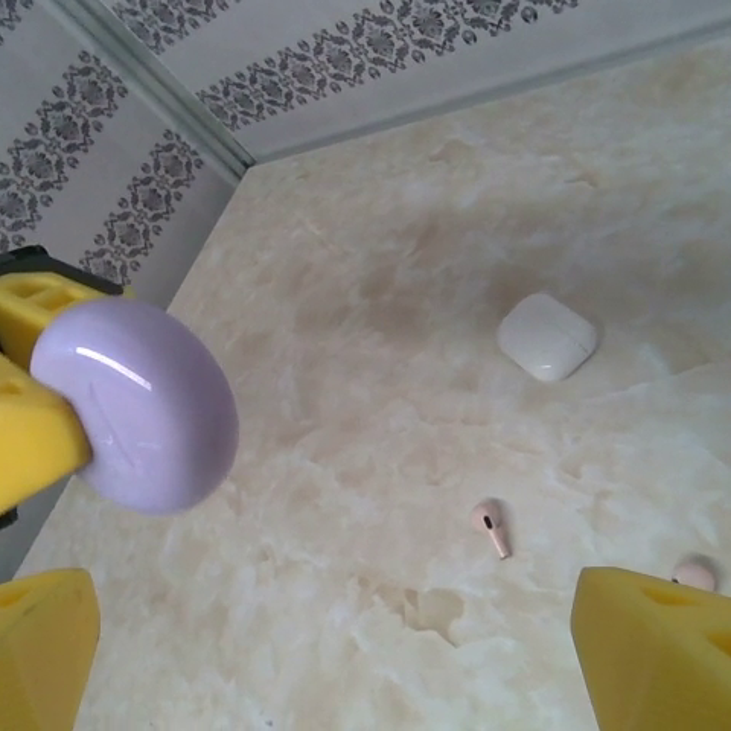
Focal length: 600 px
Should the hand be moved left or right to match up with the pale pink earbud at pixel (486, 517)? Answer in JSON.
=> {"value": "right"}
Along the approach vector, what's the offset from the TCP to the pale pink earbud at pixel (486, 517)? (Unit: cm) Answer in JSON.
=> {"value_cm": 19.3}
